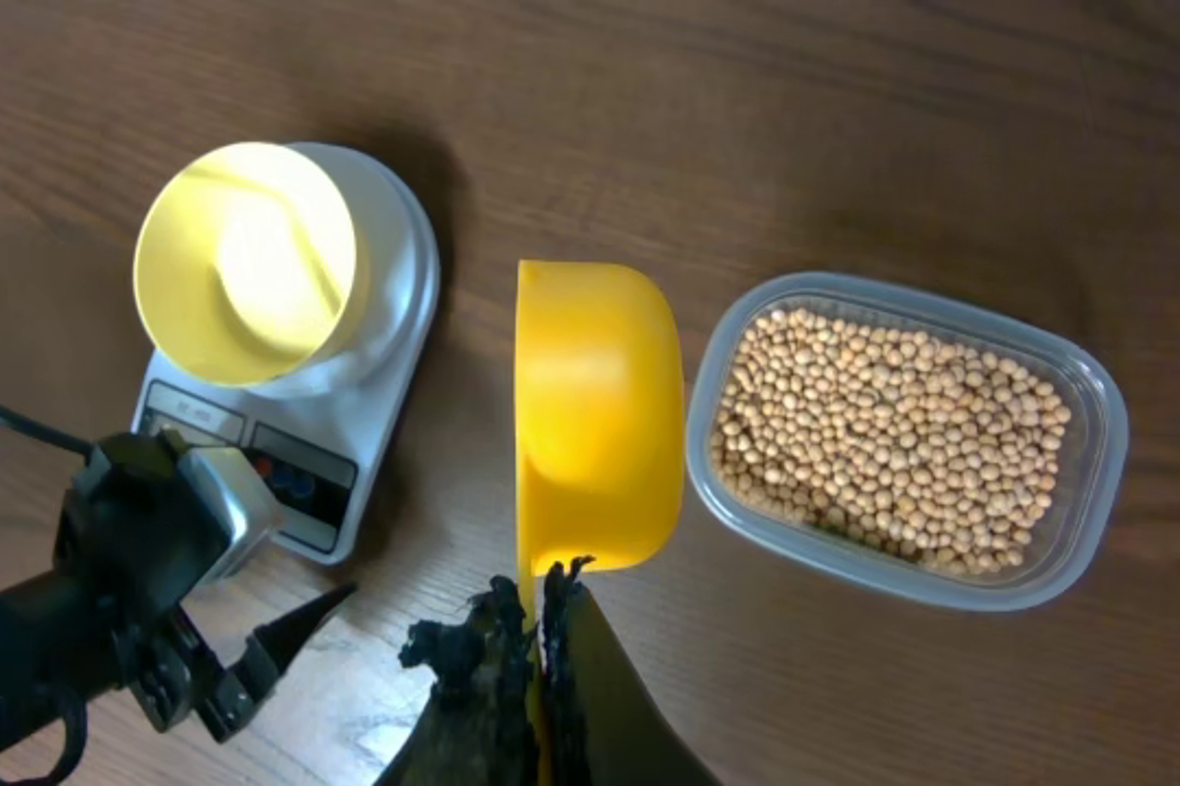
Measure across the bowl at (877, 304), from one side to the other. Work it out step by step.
Actual span ~ 12.2 cm
Opposite edges: (860, 584), (948, 300)
Apparent span = sqrt((948 - 860)**2 + (584 - 300)**2) = 297 px
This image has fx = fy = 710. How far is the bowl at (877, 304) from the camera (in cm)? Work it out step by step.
Depth = focal length * actual span / apparent span = 710 * 12.2 / 297 = 29.2 cm
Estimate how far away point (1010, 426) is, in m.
0.29
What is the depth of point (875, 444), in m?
0.31
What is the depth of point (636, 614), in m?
0.37
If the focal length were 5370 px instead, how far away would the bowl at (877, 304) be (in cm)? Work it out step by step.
Depth = focal length * actual span / apparent span = 5370 * 12.2 / 297 = 220.6 cm
